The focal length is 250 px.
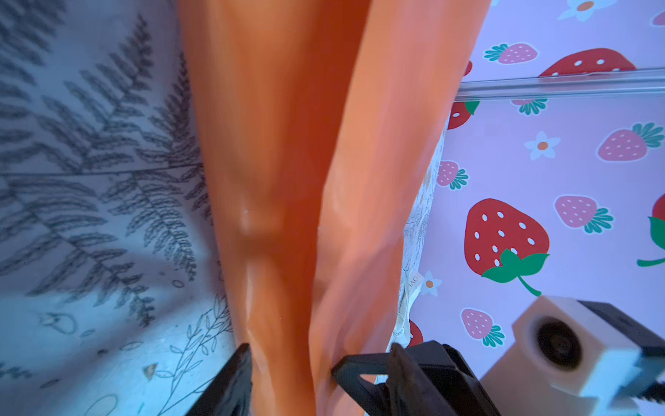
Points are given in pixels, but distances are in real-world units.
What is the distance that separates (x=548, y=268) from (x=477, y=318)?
0.186m

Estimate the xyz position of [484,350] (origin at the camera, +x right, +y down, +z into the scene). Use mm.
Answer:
(368, 323, 604)

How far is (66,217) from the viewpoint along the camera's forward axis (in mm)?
63

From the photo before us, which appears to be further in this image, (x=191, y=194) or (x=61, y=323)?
(x=191, y=194)

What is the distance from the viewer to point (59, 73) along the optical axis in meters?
0.058

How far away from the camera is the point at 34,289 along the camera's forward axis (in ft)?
0.195

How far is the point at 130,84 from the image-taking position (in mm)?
71

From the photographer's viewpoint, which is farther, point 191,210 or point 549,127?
point 549,127

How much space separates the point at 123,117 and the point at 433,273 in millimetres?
719

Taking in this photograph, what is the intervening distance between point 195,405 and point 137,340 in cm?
3.9

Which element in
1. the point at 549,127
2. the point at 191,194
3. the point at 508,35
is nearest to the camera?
the point at 191,194

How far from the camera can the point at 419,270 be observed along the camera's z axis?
695 millimetres

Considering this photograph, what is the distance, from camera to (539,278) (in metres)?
0.574

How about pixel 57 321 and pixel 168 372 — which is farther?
pixel 168 372

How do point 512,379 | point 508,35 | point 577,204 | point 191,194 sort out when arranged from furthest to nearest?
point 577,204
point 508,35
point 512,379
point 191,194

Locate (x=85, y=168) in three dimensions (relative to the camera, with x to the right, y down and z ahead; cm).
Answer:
(-6.8, -1.0, 6.5)

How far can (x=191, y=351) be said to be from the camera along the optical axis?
103mm

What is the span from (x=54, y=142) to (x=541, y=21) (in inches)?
25.41

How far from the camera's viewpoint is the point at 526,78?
0.599m

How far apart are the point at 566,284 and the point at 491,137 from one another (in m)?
0.351

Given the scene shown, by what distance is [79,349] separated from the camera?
0.069 meters

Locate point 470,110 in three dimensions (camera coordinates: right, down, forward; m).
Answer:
(0.365, -0.242, 0.678)
